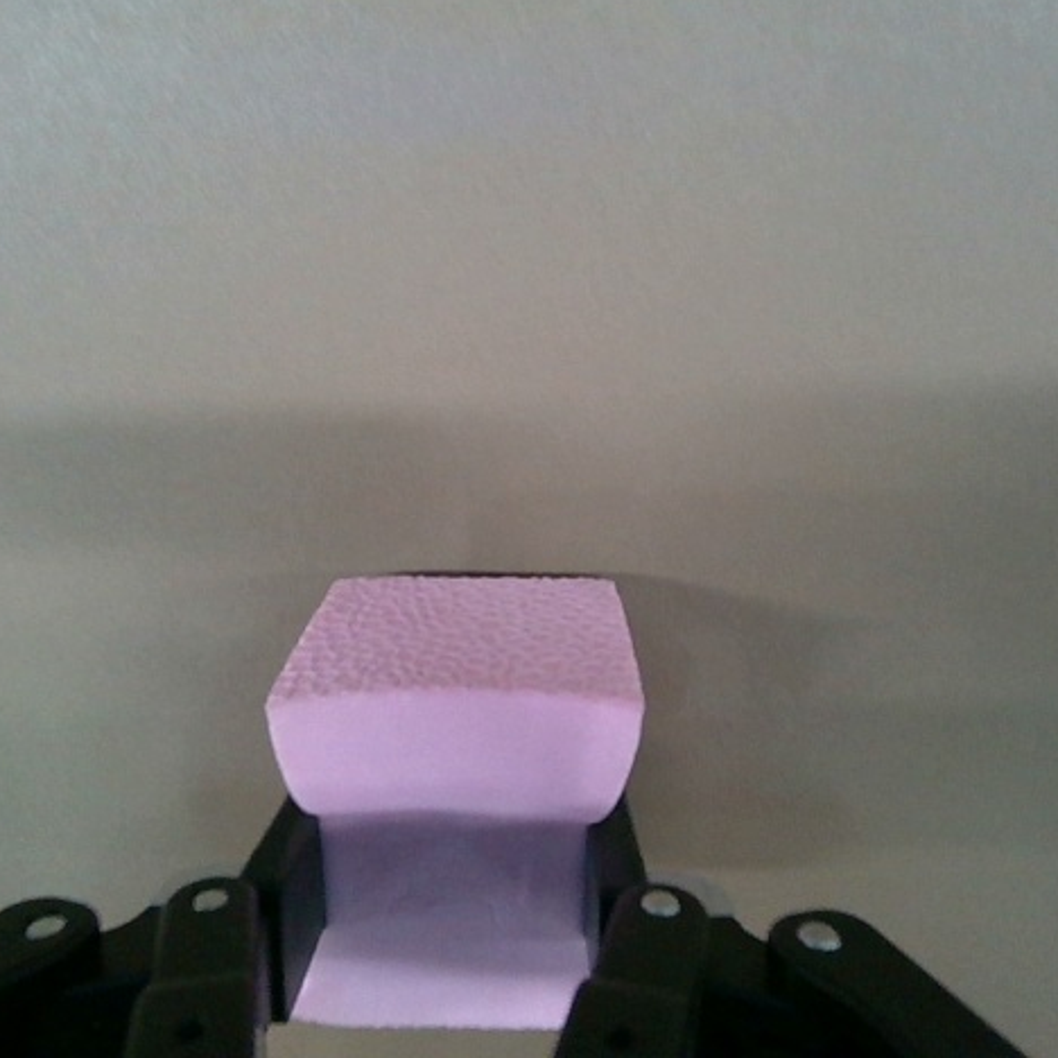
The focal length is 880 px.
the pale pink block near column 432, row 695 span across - 6 centimetres.
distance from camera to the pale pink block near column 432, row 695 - 14 centimetres.
